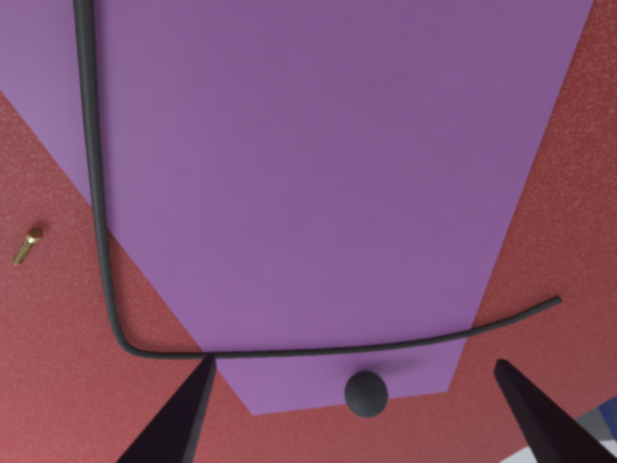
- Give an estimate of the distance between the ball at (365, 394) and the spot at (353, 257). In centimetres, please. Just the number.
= 18.0
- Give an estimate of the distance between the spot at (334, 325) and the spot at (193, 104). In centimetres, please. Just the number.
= 21.8
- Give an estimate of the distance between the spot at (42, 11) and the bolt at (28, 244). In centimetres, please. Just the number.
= 13.4
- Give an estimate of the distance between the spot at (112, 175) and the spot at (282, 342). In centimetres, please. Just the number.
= 20.9
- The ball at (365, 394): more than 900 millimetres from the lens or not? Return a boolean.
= False
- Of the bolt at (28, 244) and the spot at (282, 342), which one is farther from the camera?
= spot at (282, 342)
